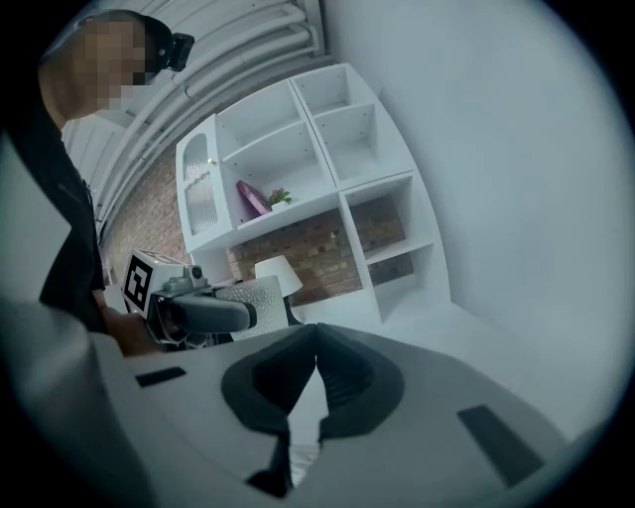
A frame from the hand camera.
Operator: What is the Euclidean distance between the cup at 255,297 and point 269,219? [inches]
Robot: Approx. 17.7 in
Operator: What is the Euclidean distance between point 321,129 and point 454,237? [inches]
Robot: Approx. 28.3 in
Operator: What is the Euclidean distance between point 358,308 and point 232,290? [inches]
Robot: Approx. 25.6 in
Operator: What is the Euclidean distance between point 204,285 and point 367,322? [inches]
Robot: Approx. 21.8 in
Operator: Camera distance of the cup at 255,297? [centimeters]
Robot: Approx. 14.6 cm
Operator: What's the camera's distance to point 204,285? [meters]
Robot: Approx. 0.183 m
